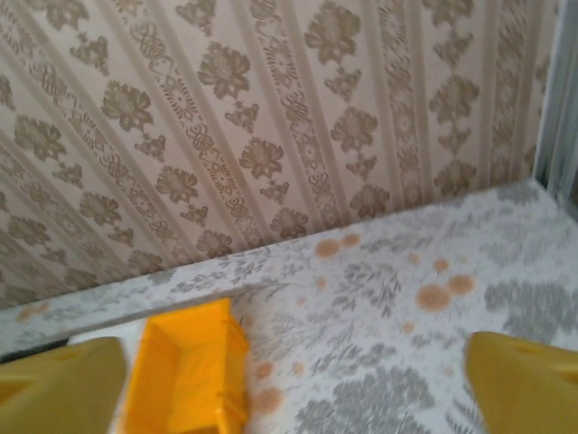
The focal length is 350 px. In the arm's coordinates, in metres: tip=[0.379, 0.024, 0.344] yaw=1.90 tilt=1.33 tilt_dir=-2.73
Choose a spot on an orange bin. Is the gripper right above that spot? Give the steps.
Orange bin: at (187, 382)
Going straight down, the gripper lands: below the image
Offset right in the image ~ -0.249 m
Offset up in the image ~ 0.173 m
Image right, in the arm's axes = (cos(yaw), sin(yaw)) = (cos(1.90), sin(1.90)) = (-0.323, 0.946)
Image up, in the arm's axes = (-sin(yaw), cos(yaw)) = (-0.946, -0.323)
Move = offset right * image right + offset up * image up = -0.249 * (-0.323, 0.946) + 0.173 * (-0.946, -0.323) = (-0.083, -0.291) m
Goal = tip + move = (0.379, 0.024) + (-0.083, -0.291) = (0.296, -0.267) m
Distance to move = sqrt((-0.083)**2 + (-0.291)**2) = 0.303 m
Lined up (within 0.02 m)? 0.303 >= 0.02, so no
